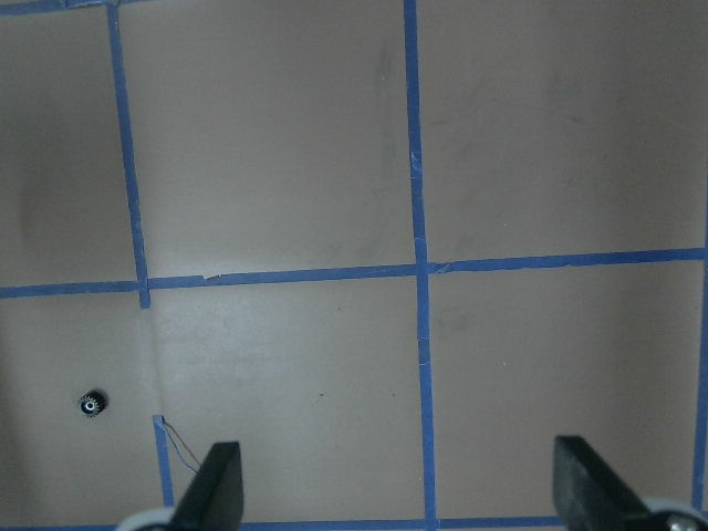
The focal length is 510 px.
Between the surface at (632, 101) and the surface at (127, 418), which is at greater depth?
the surface at (127, 418)
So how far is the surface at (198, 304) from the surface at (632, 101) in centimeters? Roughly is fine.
40 cm
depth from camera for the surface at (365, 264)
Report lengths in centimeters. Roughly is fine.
44 cm
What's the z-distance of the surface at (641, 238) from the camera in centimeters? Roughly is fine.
43 cm
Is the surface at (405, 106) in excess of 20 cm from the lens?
yes
